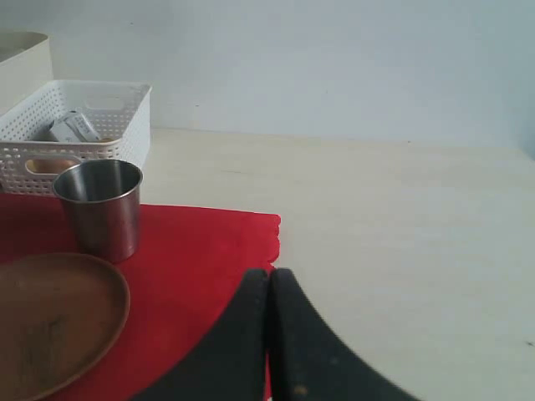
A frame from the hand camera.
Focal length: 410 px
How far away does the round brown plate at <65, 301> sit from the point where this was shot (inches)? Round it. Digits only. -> 14
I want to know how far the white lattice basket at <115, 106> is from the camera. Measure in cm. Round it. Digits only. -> 62
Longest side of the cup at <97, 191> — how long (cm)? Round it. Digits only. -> 9
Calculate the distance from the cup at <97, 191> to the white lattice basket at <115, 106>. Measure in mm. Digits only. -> 254
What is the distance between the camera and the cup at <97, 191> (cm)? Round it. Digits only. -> 41
